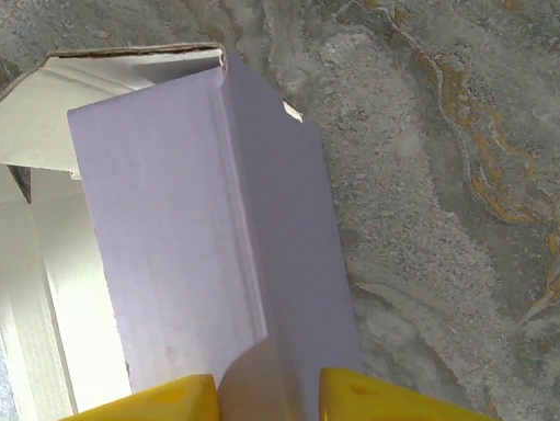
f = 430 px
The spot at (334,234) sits 20.4 cm from the camera.
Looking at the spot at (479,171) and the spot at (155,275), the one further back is the spot at (479,171).
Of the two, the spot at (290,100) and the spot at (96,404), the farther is the spot at (96,404).
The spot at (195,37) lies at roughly 22.9 cm from the camera.
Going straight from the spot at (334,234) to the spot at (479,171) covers 7.5 cm.
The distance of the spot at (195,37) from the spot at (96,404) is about 22.7 cm.
